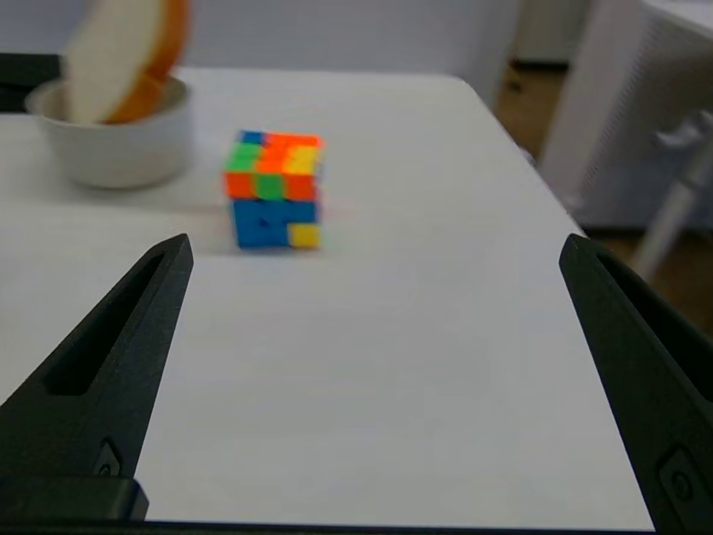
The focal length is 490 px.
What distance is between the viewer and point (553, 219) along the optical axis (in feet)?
1.276

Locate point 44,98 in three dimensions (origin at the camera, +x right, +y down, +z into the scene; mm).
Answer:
(-234, -127, 351)

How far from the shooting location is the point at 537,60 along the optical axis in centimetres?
335.7

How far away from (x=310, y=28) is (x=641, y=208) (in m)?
1.679

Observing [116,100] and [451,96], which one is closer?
[116,100]

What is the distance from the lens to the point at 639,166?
1.717m

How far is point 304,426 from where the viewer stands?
221 millimetres

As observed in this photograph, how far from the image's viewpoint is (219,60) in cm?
59.7

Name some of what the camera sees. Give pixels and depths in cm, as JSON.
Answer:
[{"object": "bowl", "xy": [113, 145], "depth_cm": 32.8}]

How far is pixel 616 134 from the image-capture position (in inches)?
64.16

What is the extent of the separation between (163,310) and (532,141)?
2552 mm

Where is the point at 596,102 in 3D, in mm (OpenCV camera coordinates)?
(800, -553, 1660)

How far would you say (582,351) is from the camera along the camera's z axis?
27.6 cm

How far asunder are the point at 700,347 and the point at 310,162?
24.5 cm

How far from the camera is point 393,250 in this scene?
0.336 meters

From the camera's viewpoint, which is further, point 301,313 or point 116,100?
point 116,100

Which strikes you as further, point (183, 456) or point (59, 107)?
point (59, 107)

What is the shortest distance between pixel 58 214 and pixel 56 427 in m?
0.318
